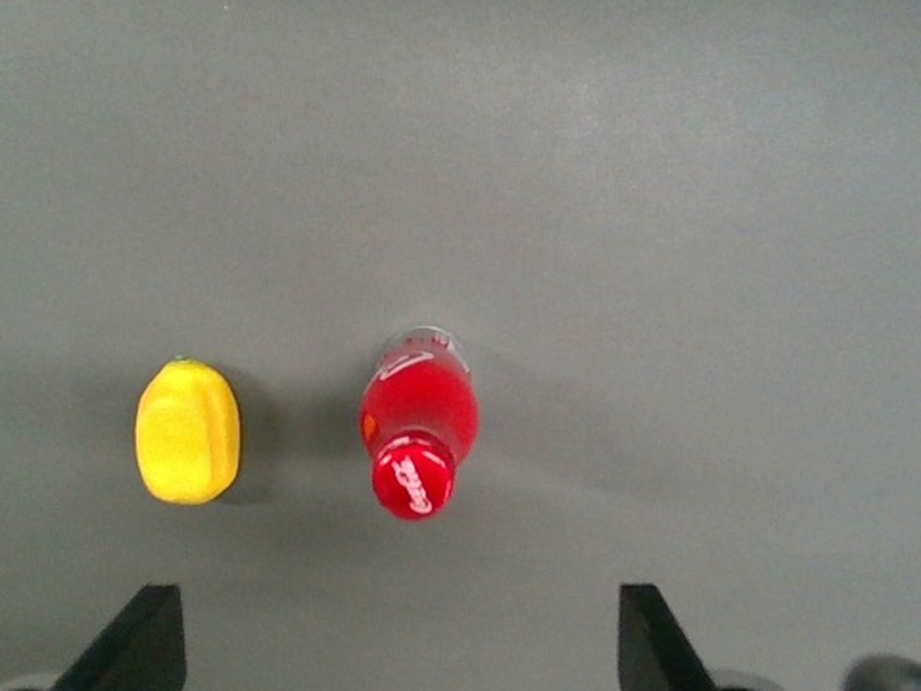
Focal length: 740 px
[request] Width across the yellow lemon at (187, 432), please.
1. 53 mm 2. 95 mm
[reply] 1.
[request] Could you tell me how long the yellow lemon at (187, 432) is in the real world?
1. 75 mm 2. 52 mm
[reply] 1.
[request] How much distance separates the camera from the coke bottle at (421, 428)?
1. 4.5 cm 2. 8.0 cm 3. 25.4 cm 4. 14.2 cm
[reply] 3.
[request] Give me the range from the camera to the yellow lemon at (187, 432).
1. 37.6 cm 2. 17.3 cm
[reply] 1.
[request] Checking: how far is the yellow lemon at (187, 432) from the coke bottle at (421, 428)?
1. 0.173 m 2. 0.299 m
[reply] 1.
